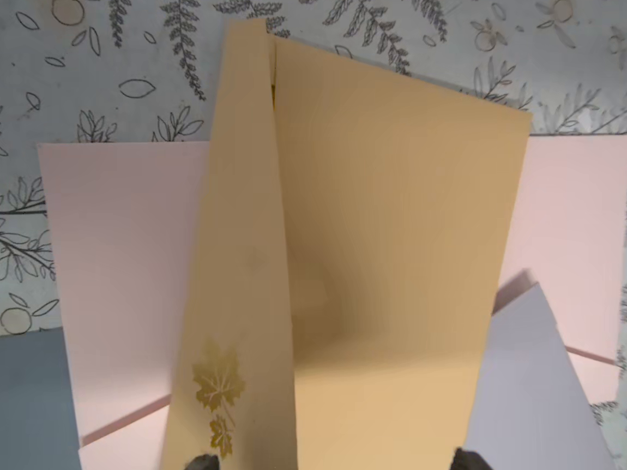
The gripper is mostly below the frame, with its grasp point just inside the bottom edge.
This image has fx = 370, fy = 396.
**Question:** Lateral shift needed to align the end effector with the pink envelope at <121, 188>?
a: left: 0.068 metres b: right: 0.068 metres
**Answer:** a: left: 0.068 metres

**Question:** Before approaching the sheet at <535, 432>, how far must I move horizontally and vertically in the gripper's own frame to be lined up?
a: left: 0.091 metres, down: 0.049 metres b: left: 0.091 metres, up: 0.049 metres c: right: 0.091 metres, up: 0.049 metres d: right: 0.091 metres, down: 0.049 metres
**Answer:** d: right: 0.091 metres, down: 0.049 metres

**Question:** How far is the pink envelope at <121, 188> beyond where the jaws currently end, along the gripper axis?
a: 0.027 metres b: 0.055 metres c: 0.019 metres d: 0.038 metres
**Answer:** b: 0.055 metres

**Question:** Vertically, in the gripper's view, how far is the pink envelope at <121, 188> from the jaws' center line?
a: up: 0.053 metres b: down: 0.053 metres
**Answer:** a: up: 0.053 metres

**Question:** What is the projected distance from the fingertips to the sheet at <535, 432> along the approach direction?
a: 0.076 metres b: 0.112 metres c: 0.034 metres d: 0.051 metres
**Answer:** d: 0.051 metres

